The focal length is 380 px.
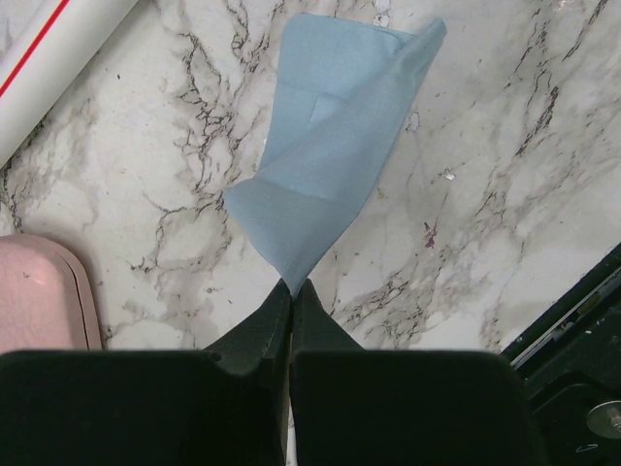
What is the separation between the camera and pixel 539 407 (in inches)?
8.87

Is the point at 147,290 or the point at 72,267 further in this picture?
the point at 147,290

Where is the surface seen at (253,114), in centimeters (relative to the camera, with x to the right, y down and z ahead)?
(-2.9, -6.0, 18.6)

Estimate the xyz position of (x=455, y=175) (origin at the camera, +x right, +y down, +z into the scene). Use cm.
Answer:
(6.7, -3.0, 18.0)

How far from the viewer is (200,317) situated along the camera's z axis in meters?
0.254

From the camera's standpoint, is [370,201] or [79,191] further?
[79,191]

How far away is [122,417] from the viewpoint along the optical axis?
30mm

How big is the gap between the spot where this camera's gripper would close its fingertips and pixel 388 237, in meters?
0.072

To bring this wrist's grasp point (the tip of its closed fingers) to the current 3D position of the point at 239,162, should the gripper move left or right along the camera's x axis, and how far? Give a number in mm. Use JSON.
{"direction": "left", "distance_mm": 32}

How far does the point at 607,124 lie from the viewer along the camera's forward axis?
0.519 ft

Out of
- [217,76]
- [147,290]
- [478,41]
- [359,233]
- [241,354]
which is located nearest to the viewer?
[241,354]

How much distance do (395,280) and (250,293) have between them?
89 mm

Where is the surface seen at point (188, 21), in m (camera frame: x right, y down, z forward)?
(-0.057, -0.099, 0.173)

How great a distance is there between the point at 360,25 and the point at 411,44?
2.3 centimetres

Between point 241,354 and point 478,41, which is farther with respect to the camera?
point 478,41

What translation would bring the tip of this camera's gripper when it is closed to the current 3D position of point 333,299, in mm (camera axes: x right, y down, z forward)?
(18, 18, 76)

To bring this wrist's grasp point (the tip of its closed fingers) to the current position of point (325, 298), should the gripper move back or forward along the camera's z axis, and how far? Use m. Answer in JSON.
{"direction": "forward", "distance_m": 0.077}

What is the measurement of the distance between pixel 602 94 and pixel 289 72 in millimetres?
132

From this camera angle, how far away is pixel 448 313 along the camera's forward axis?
214 mm

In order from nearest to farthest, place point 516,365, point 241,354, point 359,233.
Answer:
1. point 241,354
2. point 359,233
3. point 516,365

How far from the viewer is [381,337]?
0.757 feet

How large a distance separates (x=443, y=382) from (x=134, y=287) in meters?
0.259

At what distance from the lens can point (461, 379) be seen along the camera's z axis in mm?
32

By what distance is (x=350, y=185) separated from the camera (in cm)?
16.3

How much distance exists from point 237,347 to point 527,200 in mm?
158

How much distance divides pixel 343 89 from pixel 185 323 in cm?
18.3

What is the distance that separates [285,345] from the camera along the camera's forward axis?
8.9 cm
